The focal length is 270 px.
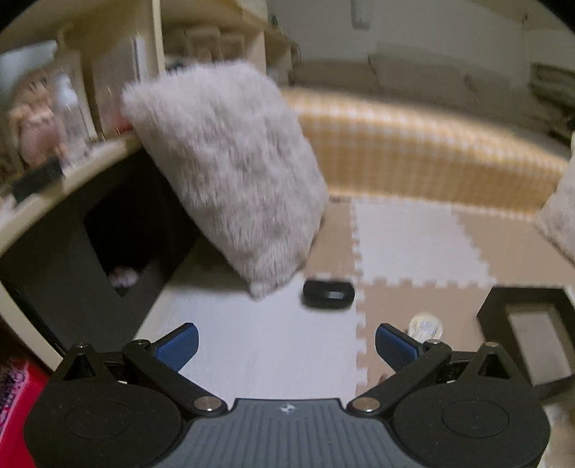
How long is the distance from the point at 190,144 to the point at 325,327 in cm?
30.1

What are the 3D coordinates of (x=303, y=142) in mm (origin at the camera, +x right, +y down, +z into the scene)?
(34, -238, 495)

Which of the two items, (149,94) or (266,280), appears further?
(266,280)

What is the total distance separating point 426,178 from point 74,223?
707mm

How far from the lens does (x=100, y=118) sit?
1.046 feet

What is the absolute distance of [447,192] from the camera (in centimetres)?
60.1

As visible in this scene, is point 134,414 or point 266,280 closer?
point 134,414

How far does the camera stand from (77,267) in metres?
0.24

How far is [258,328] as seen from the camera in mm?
379

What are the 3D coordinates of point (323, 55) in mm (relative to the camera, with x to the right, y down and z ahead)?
(263, -1456, 1469)

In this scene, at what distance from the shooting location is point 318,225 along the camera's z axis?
1.626ft

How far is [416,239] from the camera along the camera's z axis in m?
0.53

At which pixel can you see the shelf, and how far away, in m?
(72, 172), 0.191 m

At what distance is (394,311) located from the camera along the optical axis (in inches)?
15.31

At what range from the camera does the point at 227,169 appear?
0.33 m

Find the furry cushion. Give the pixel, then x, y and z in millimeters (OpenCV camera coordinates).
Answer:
(223, 166), at (-80, -123, 321)

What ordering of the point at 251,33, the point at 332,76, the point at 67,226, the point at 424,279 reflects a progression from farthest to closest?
the point at 332,76, the point at 251,33, the point at 424,279, the point at 67,226

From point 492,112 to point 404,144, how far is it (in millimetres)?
1481

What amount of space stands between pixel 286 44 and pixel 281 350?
164.1cm
